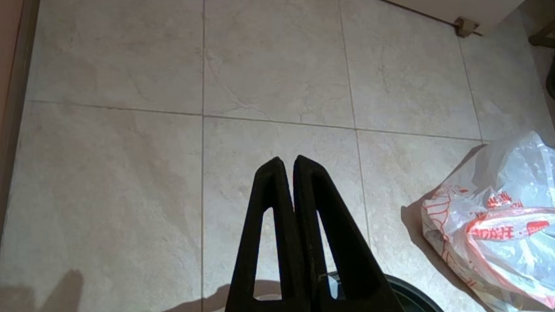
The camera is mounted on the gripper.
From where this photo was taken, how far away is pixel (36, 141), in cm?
68.8

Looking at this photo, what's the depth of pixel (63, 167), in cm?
68.5

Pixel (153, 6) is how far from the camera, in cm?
87.7

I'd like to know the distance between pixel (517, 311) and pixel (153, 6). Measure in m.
0.920

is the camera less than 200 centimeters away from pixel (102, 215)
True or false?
True

